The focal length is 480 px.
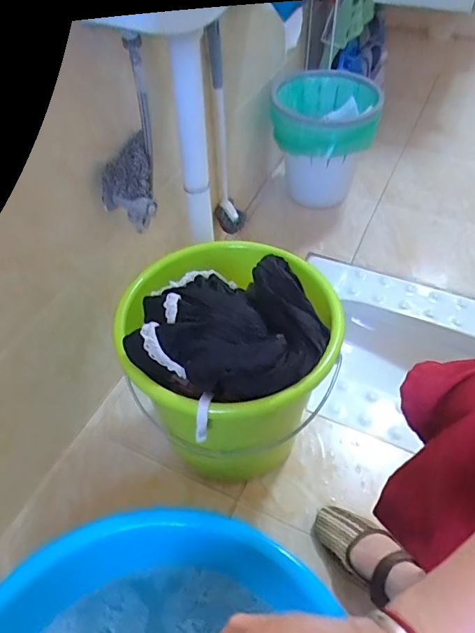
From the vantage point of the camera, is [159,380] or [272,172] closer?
[159,380]

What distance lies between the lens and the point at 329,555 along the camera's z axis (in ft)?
2.401

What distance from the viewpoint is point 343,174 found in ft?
3.734

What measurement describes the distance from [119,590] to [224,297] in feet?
1.381

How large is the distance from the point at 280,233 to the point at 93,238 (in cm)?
59.2

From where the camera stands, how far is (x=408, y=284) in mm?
1106

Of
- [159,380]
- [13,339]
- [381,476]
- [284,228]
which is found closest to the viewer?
[159,380]

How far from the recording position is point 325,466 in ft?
2.727

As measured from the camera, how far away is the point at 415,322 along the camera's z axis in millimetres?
1074

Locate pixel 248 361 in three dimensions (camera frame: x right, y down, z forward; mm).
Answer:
(13, 52, 560)

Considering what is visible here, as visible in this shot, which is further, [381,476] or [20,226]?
[381,476]

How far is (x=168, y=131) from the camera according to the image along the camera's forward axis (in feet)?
2.682

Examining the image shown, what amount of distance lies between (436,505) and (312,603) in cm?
21.6

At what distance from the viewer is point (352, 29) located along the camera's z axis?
1246 mm

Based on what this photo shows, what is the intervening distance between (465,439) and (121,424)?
2.041 feet

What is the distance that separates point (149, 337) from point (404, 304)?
2.252 ft

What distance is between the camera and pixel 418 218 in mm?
1198

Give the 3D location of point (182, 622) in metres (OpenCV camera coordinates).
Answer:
(-0.073, 0.405, 0.639)

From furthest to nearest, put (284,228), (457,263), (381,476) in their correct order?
(284,228), (457,263), (381,476)

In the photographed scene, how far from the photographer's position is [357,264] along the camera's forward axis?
116.2 cm

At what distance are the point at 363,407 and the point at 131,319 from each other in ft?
1.616

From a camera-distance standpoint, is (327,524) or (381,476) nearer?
(327,524)

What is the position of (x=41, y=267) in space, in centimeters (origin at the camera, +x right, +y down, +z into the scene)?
(-27.1, -6.7, 66.9)
